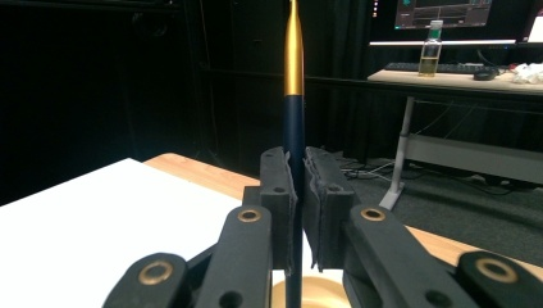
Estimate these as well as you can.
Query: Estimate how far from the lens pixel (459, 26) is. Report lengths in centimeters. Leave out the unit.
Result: 126
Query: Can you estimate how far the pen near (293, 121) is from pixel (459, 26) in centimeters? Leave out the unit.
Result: 154
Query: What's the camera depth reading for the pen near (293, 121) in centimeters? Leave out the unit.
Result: 11
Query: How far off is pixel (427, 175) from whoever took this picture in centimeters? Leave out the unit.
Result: 189
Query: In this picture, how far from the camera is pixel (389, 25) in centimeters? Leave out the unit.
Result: 139
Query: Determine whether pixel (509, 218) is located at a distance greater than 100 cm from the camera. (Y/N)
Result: Y
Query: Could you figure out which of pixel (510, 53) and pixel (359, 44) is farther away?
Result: pixel (359, 44)
